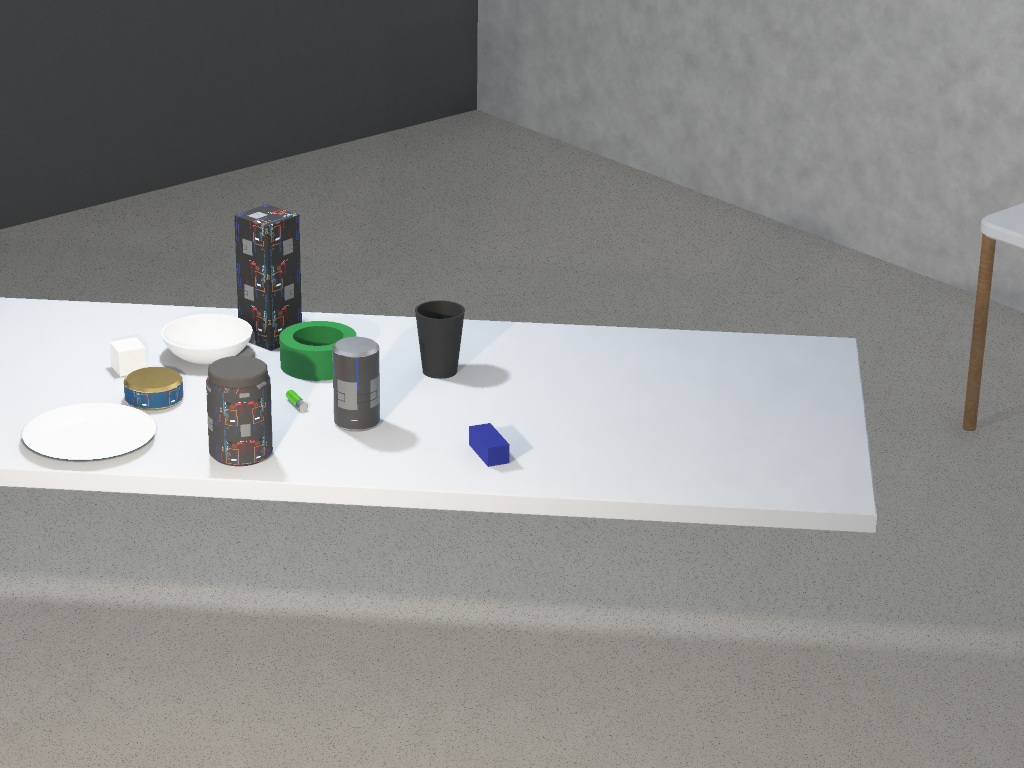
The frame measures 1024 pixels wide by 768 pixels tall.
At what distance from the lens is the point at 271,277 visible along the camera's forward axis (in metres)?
3.54

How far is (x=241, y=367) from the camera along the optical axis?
3200mm

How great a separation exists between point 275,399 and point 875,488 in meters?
1.61

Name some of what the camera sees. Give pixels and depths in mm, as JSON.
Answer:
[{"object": "battery", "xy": [297, 400], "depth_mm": 3388}, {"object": "box", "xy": [268, 272], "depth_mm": 3527}]

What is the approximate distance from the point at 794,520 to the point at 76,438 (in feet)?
3.30

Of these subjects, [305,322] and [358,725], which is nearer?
[305,322]

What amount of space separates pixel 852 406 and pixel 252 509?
4.845 ft

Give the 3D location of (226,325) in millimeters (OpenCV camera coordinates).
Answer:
(-439, -90, 3600)

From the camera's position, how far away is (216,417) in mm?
3194

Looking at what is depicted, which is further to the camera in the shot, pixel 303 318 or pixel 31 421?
pixel 303 318

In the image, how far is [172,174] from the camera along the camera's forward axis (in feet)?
20.17

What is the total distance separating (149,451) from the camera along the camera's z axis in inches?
128.32

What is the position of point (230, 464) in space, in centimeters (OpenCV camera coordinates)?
(-38.7, 11.1, 321.6)

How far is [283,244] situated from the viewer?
3535 mm

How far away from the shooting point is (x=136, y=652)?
157.91 inches

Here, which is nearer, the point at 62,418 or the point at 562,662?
the point at 62,418

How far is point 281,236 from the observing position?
3.53 m

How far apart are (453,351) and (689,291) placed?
2.13m
